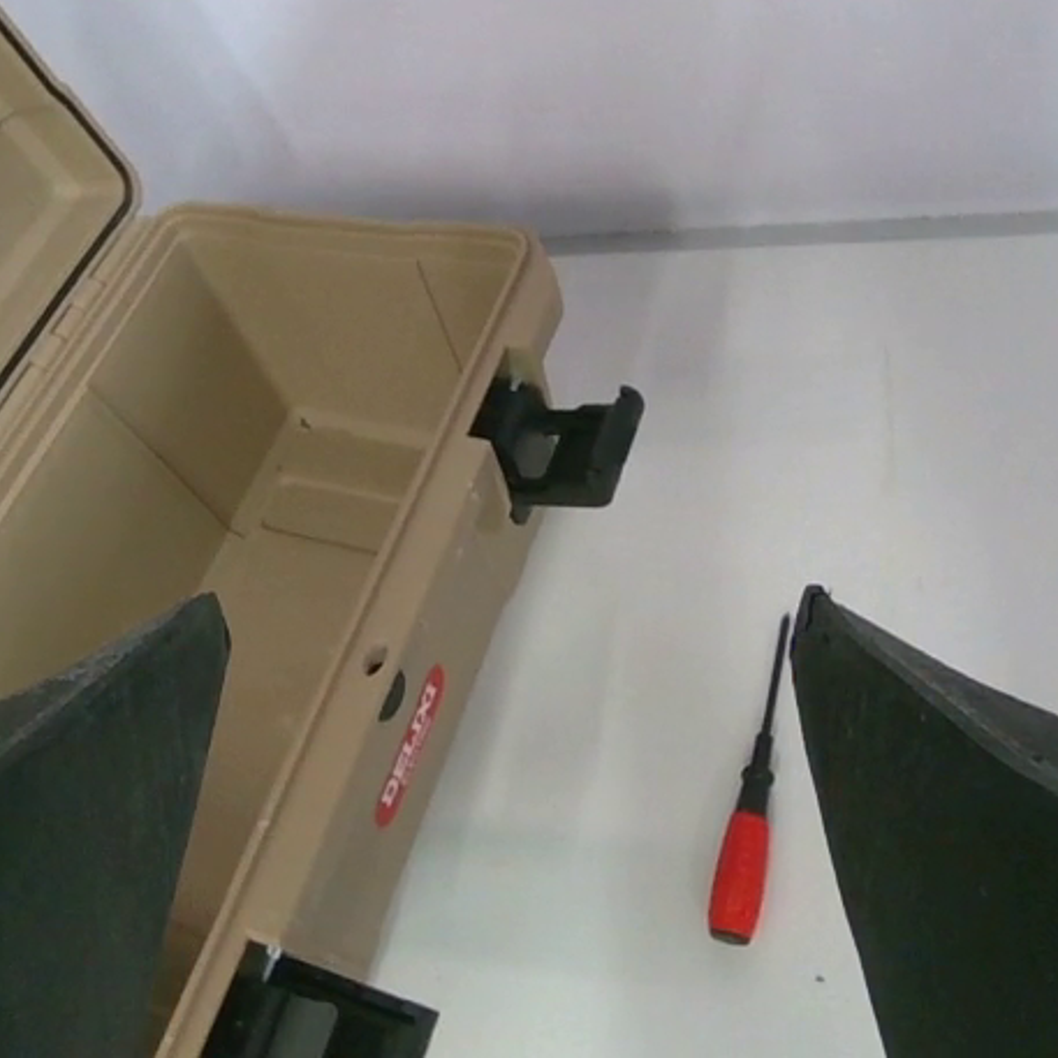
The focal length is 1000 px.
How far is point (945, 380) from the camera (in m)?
0.58
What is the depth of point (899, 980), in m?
0.11
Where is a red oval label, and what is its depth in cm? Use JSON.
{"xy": [397, 781], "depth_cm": 46.1}
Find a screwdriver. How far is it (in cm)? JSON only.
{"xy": [744, 843], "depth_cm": 45.6}
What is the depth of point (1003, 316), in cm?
59.9
